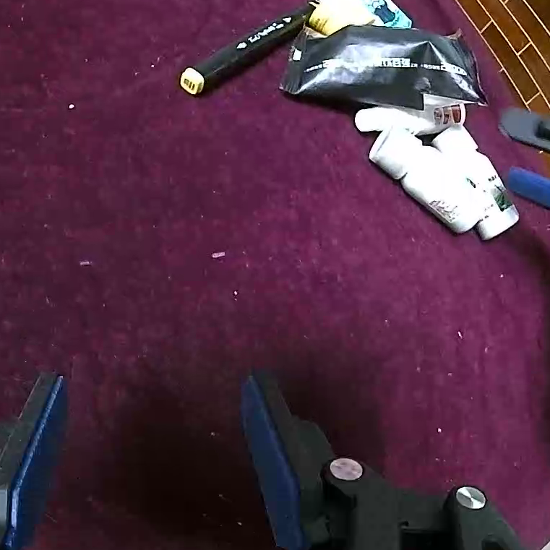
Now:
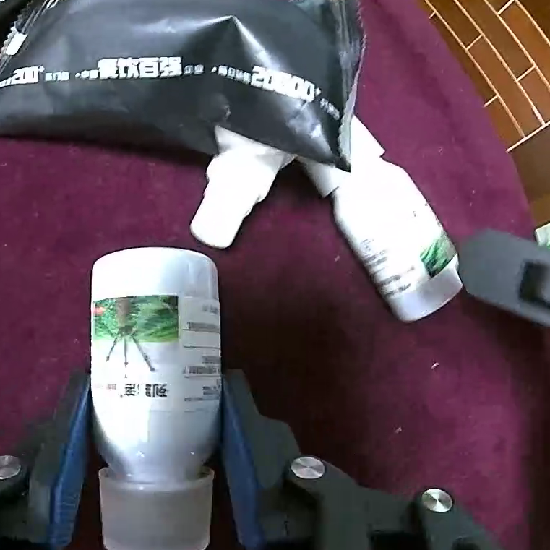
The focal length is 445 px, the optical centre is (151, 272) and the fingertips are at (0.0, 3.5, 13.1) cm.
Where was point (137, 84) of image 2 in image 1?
[391, 70]
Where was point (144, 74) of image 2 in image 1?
[394, 65]
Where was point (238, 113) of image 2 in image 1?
[435, 85]
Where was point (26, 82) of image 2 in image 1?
[333, 67]
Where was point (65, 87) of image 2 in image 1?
[356, 69]
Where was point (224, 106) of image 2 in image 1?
[427, 83]
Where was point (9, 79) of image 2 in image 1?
[318, 66]
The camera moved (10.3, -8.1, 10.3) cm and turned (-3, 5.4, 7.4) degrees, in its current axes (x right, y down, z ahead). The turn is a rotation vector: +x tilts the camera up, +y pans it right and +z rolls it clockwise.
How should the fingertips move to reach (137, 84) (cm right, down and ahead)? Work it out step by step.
In image 1: (391, 70)
Lens distortion: too large to triangulate
Depth ≈ 12.2 cm
Right of the camera ≈ -0.4 cm
Down from the camera ≈ -5.5 cm
From the fingertips = (right, down, depth) − fingertips = (-0.4, -5.5, 12.2) − (0.0, 3.5, 13.1) = (-0.4, -9.0, -0.9) cm
If I closed now, would that point be between the fingertips? no
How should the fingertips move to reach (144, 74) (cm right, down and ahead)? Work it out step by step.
In image 1: (394, 65)
Lens distortion: too large to triangulate
Depth ≈ 12.0 cm
Right of the camera ≈ -0.2 cm
Down from the camera ≈ -5.7 cm
From the fingertips = (right, down, depth) − fingertips = (-0.2, -5.7, 12.0) − (0.0, 3.5, 13.1) = (-0.2, -9.2, -1.1) cm
If I closed now, would that point be between the fingertips? no
